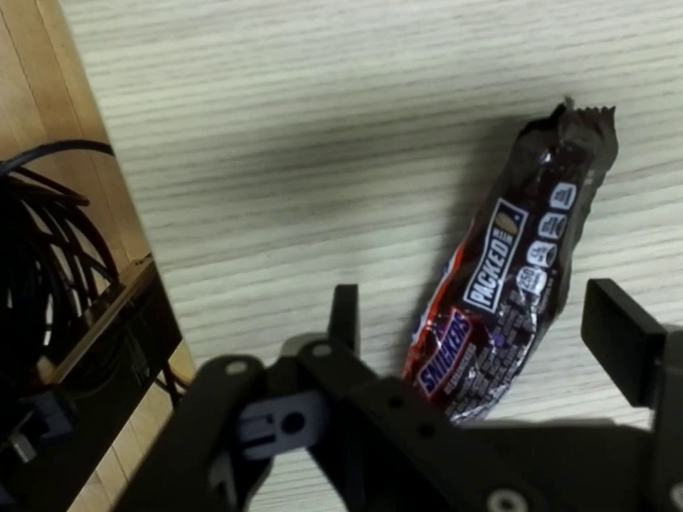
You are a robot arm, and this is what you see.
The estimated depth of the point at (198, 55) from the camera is 0.160m.
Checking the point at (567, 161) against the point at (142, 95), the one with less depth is the point at (567, 161).
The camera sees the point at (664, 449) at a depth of 0.075m.
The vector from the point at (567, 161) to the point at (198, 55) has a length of 0.112m.
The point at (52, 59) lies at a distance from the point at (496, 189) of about 0.957m.
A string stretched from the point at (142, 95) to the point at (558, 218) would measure 0.130m.
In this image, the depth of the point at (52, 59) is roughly 0.891m.
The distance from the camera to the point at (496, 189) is 0.150m.
